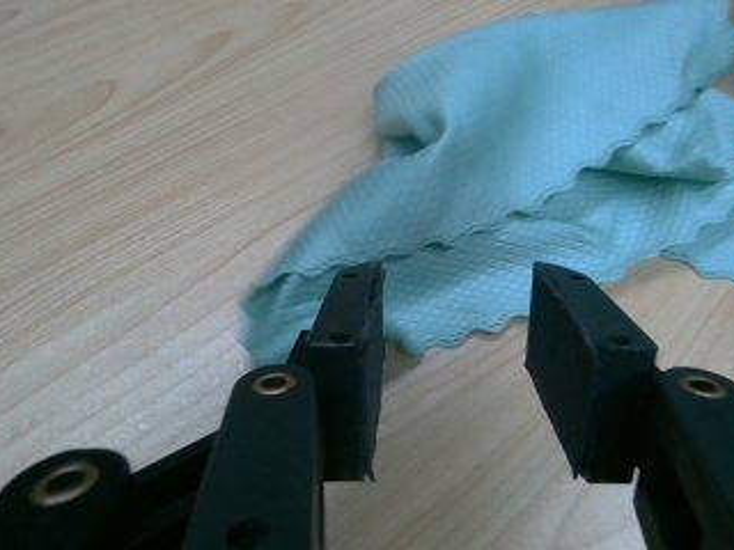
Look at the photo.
Q1. What's the distance to the crumpled teal microfibre cloth at column 563, row 182 from the camera position? Round it.
A1. Approximately 15 centimeters.

Q2. Identify whichever of pixel column 301, row 285 and pixel column 363, row 370 lies farther from the camera.
A2. Pixel column 301, row 285.

Q3. So how far away from us is pixel column 510, row 468 in this picture? Round it.
A3. Approximately 13 centimeters.

Q4. the depth at pixel column 521, row 134? Round it.
A4. Approximately 15 centimeters.

Q5. how far is it pixel column 510, row 468 to pixel column 363, row 370
Round it.
A5. Approximately 8 centimeters.

Q6. Depth estimate for pixel column 443, row 186, please. Round it.
A6. Approximately 15 centimeters.

Q7. How far does pixel column 152, row 376 lie from the point of view of this shot? Round it.
A7. Approximately 15 centimeters.

Q8. what is distance of pixel column 560, row 88 to the camera
Round it.
A8. Approximately 16 centimeters.

